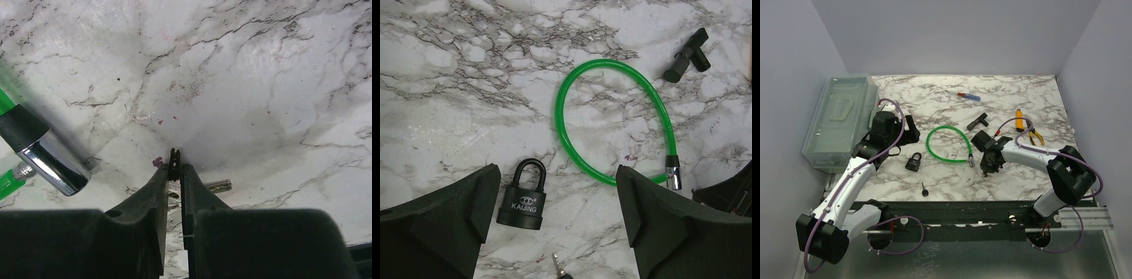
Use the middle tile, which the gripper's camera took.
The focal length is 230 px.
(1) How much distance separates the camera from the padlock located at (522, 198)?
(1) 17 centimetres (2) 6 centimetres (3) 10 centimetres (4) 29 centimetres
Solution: 4
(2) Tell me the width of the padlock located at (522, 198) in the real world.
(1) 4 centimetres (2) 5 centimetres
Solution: 2
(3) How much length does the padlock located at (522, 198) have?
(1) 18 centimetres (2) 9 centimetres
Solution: 2
